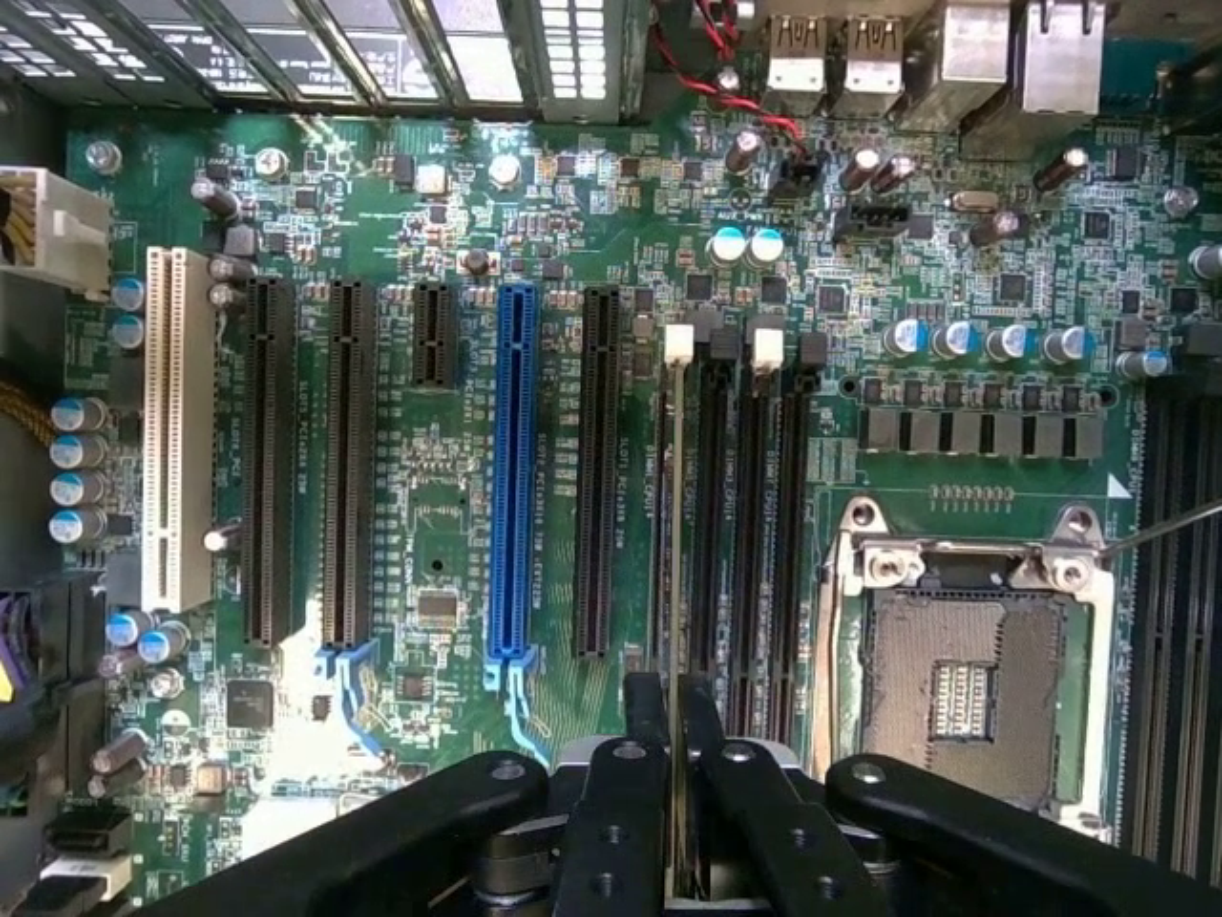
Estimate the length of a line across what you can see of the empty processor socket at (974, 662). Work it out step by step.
Actual size ~ 7.6 cm
Edge pixels: (815, 655), (1109, 669)
Apparent size = sqrt((1109 - 815)**2 + (669 - 655)**2) = 294 px
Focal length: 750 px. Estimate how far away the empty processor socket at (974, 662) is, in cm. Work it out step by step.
Distance = focal length * actual size / apparent size = 750 * 7.6 / 294 = 19.4 cm
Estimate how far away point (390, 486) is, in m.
0.190
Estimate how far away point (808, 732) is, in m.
0.191
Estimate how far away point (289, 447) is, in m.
0.187
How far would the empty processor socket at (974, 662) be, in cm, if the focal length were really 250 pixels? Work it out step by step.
Distance = focal length * actual size / apparent size = 250 * 7.6 / 294 = 6.5 cm
